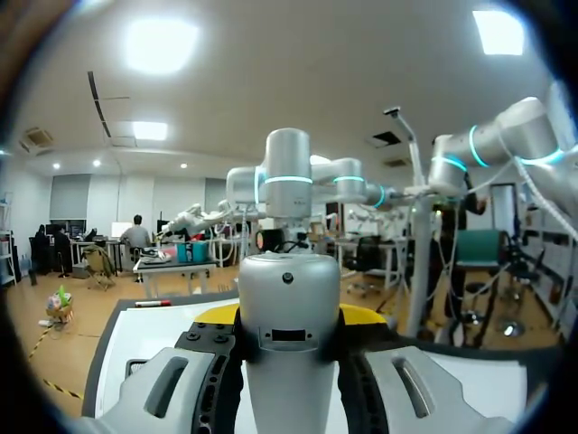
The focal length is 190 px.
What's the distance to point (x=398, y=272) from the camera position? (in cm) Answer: Approx. 277.4 centimetres
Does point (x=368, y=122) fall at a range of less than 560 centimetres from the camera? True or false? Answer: True
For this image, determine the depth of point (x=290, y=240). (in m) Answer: Approx. 0.364 metres
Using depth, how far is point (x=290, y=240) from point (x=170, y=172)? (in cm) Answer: Approx. 499.2 centimetres
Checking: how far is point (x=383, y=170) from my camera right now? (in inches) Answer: Approx. 179.9 inches
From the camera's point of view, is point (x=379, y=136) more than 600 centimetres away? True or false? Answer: False
